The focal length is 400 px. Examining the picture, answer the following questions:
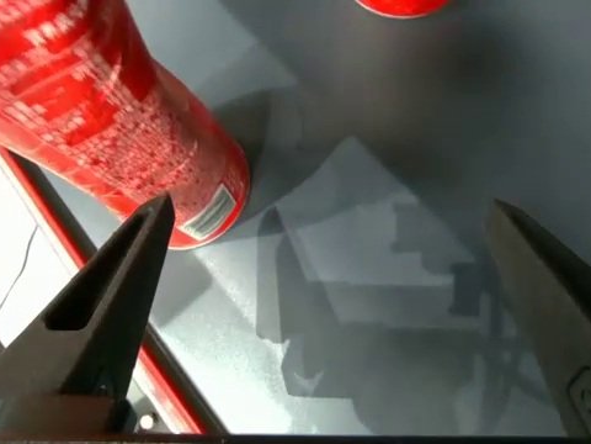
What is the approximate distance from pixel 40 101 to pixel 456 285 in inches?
7.38

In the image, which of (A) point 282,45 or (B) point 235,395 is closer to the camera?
(B) point 235,395

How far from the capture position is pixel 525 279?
0.101 metres

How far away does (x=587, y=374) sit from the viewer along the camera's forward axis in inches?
3.07

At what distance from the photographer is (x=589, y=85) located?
0.728 feet

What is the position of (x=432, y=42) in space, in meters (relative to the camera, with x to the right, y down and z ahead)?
(0.082, -0.107, 0.237)

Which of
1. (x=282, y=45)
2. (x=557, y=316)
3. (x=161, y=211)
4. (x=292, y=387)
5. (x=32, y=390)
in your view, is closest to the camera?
(x=32, y=390)

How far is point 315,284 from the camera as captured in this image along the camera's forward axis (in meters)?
0.208

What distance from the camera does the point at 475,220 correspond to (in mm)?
210

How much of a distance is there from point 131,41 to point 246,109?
127mm

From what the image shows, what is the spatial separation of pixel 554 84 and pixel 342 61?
121 millimetres

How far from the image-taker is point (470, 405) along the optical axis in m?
0.187

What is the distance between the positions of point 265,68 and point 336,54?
4.3cm

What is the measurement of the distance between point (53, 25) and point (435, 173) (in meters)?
0.184

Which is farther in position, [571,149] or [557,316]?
[571,149]

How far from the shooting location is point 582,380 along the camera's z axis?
0.260 ft

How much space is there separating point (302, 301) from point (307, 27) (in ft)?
0.538

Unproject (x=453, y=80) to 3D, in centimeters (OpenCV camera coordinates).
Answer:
(9.2, -8.2, 23.0)

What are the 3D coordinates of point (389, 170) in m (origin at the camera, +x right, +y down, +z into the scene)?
(0.052, -0.028, 0.220)

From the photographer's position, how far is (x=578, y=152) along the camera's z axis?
215 millimetres

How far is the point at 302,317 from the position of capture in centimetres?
20.4

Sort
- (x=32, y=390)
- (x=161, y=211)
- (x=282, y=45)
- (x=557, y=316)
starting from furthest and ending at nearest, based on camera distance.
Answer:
(x=282, y=45) > (x=161, y=211) > (x=557, y=316) > (x=32, y=390)

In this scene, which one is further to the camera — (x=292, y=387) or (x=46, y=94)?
(x=292, y=387)
